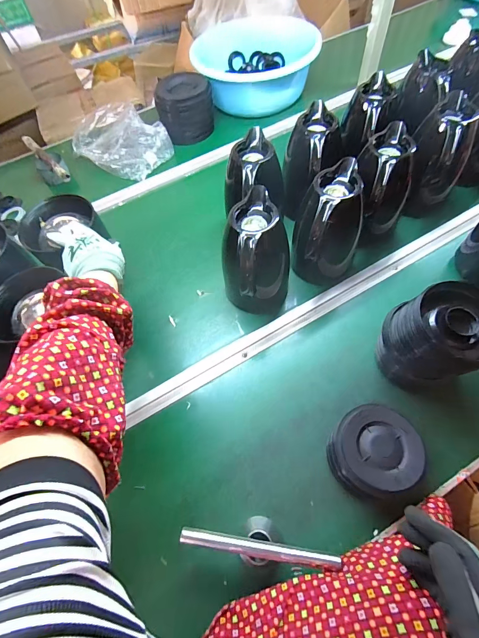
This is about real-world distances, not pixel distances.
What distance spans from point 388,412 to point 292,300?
37.5 centimetres

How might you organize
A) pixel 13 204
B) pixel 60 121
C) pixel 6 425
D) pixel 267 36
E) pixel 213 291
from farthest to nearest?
pixel 60 121, pixel 267 36, pixel 13 204, pixel 213 291, pixel 6 425

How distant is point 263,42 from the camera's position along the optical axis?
108.7cm

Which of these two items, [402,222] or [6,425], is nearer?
[6,425]

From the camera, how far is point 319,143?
58.2cm

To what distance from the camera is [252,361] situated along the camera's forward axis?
59.2 centimetres

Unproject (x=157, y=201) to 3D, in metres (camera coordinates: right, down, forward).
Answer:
(-0.228, -0.327, 0.889)

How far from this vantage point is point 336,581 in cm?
36.0

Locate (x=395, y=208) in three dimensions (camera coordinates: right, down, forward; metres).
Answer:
(0.316, -0.223, 0.644)

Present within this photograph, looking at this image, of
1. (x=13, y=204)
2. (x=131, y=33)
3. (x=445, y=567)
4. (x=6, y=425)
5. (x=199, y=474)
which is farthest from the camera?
(x=131, y=33)

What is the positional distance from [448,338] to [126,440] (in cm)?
51.1

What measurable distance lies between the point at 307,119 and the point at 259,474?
0.659 m

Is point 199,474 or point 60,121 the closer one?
point 199,474

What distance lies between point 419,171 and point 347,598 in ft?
2.392

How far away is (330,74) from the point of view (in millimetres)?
1027

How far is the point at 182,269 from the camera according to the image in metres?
0.711

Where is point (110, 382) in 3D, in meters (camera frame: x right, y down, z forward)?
(-0.131, 0.065, 0.324)

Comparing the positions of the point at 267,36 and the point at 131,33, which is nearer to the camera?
the point at 267,36

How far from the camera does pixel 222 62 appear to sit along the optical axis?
3.481 feet

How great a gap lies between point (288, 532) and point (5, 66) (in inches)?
65.50

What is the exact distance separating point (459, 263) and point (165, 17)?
250.3cm

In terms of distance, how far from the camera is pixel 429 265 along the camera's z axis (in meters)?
0.672

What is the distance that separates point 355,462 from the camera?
1.442ft
